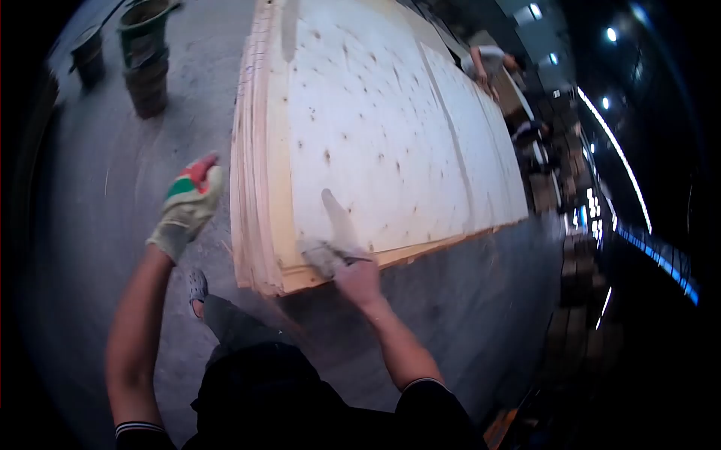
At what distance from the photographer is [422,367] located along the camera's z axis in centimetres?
34.8

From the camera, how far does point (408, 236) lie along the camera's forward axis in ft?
2.246

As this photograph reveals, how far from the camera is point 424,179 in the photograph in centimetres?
77.7

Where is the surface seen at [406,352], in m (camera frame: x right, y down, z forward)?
(0.090, 0.223, 0.351)

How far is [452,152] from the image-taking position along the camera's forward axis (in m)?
0.946

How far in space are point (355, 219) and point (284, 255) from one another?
0.205 metres

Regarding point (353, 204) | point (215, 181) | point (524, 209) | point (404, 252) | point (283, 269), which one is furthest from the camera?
point (524, 209)

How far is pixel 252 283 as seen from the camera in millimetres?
749

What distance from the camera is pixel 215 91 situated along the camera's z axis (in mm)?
1176

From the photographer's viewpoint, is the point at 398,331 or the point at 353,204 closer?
the point at 398,331

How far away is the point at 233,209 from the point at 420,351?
0.756 m

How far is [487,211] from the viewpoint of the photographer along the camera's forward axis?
1.107 meters

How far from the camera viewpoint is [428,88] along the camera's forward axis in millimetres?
941

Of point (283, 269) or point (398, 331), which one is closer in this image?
point (398, 331)

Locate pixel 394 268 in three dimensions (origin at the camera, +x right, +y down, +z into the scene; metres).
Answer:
(0.312, 0.346, 1.798)

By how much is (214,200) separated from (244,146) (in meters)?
0.447

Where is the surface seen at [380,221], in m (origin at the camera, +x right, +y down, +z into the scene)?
(0.069, -0.009, 0.628)

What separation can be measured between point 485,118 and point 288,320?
195.4 centimetres

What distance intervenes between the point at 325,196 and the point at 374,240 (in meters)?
0.176

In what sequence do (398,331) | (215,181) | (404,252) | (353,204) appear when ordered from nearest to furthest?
(215,181)
(398,331)
(353,204)
(404,252)

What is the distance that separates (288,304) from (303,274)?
897 mm

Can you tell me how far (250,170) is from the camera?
642mm

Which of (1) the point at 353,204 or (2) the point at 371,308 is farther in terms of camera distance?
(1) the point at 353,204
